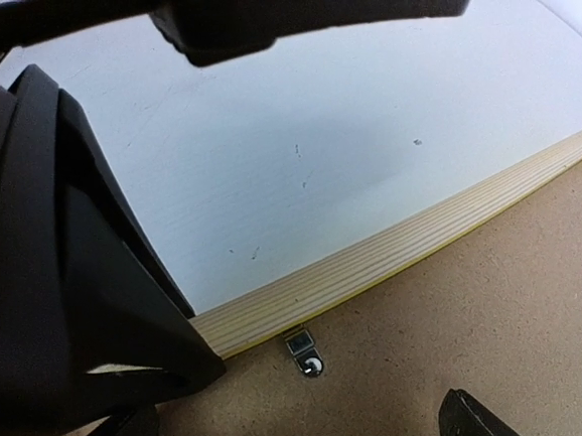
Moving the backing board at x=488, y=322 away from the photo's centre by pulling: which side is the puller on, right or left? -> Right.
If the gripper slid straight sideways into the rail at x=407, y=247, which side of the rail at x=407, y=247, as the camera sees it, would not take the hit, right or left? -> Right.
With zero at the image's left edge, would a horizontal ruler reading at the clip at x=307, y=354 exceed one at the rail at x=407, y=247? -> No.
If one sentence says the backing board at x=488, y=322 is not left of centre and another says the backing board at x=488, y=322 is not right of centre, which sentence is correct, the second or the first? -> The first.
